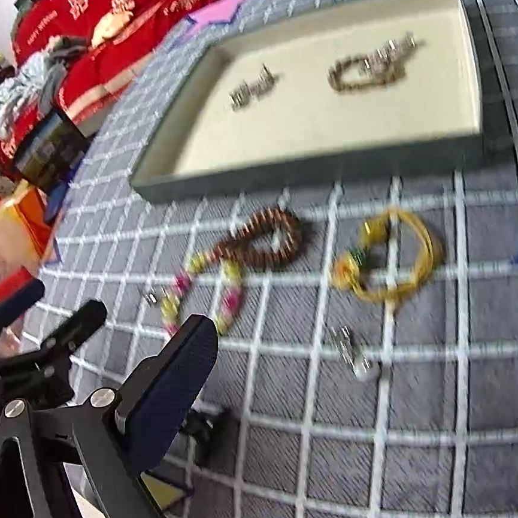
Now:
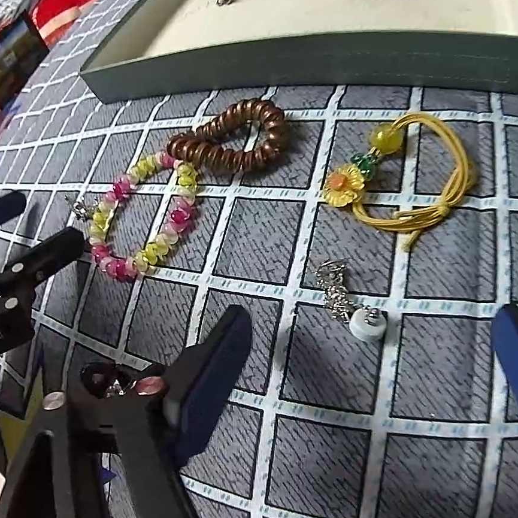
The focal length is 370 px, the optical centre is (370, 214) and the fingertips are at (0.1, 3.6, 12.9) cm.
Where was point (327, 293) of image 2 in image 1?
[339, 349]
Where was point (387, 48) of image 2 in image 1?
[370, 155]
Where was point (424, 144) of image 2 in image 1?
[403, 229]
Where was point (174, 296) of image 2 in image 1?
[234, 359]
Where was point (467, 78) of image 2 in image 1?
[434, 165]
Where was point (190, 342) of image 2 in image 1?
[248, 390]
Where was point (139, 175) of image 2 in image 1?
[194, 269]
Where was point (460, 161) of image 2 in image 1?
[427, 245]
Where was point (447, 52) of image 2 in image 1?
[411, 154]
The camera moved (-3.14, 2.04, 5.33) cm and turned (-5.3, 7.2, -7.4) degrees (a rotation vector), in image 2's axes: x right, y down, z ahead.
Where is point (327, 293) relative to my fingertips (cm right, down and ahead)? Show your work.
In image 1: (339, 349)
Lens distortion: small
Corrected for the turn = (339, 349) rotated by (5.3, -7.2, 7.4) degrees = (278, 306)
Parallax in x = 278 - 327 = -49 px
Pixels from centre = 278 - 370 = -92 px
Depth = (focal length * move right - pixels from centre * move ahead) / parallax = (370 * (-3.14) - (-92) * 5.33) / (-49) = (-1161.8 - (-490.36)) / (-49) = -671.44 / (-49) = 13.7 cm
Right of the camera = (x - centre x) * depth / focal length = (327 - 370) * 13.7 / 370 = -1.6 cm
Down from the camera = (y - centre y) * depth / focal length = (293 - 214) * 13.7 / 370 = 2.9 cm
Offset = (right, down, depth) - fingertips = (-1.6, 2.9, 13.7) - (0.1, 3.6, 12.9) = (-1.7, -0.7, 0.8) cm
Between the fingers? maybe
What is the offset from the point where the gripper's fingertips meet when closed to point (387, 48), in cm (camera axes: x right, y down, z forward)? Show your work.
In image 1: (370, 155)
Lens distortion: too large to triangulate
Depth ≈ 15.5 cm
Right of the camera ≈ 0.8 cm
Down from the camera ≈ -7.5 cm
Offset = (right, down, depth) - fingertips = (0.8, -7.5, 15.5) - (0.1, 3.6, 12.9) = (0.7, -11.1, 2.6) cm
Between the fingers? no
